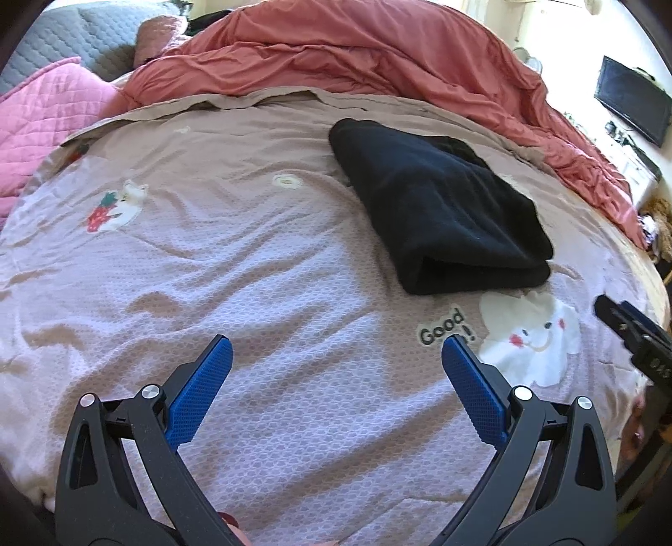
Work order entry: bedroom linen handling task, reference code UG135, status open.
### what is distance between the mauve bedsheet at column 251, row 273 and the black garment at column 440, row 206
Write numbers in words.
Fifteen centimetres

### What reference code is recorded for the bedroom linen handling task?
UG135

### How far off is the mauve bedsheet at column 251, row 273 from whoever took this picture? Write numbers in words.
Eighteen centimetres

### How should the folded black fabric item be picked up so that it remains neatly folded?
It should be gripped firmly through all of its layers and lifted slowly while being kept level.

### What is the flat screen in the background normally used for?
Displaying video or images

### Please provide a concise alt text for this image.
Gripper jaws with blue pads are positioned over a bed on which a folded dark cloth item lies.

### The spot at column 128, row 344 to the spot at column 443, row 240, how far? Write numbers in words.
Twenty-one centimetres

